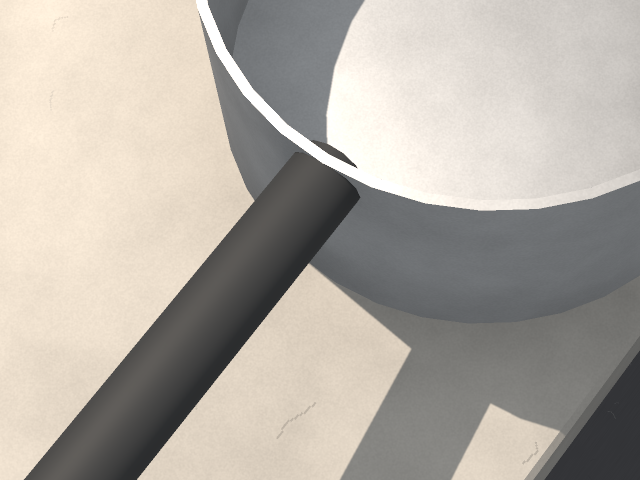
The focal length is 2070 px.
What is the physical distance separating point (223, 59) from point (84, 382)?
123 mm

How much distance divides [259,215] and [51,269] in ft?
0.403

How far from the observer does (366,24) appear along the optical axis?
66.7cm

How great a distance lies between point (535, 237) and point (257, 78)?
13.5 cm

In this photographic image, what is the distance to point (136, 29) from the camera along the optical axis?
67.4cm

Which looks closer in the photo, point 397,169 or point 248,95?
point 248,95

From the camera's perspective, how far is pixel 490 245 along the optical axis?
568mm

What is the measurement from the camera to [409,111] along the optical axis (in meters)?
0.655

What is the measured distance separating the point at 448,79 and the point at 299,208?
0.133 metres

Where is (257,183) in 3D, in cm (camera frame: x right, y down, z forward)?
(-1.9, -1.7, 62.3)

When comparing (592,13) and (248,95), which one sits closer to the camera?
(248,95)

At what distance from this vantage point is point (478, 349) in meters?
0.629

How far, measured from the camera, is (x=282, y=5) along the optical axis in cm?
67.1

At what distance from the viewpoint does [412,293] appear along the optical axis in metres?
0.616

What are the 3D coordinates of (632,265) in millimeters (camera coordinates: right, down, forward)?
(94, 8, 620)

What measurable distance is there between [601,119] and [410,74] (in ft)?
0.204

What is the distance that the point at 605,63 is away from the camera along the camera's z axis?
2.163 ft

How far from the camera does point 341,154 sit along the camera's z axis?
552 mm

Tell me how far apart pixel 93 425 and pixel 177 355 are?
28 millimetres

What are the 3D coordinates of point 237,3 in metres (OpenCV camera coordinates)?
(-0.026, -0.075, 0.659)

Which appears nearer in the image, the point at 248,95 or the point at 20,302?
the point at 248,95
